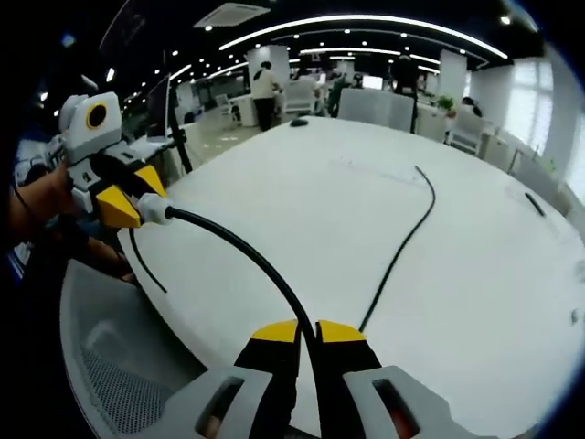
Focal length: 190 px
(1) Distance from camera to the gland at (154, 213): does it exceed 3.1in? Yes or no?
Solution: Yes.
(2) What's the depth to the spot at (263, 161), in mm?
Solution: Estimated at 601mm.
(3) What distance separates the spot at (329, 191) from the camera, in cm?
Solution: Its depth is about 45cm.
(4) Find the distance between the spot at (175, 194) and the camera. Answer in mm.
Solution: Its depth is about 509mm.
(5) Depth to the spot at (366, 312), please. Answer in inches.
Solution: 9in.
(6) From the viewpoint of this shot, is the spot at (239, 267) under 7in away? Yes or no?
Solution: No.
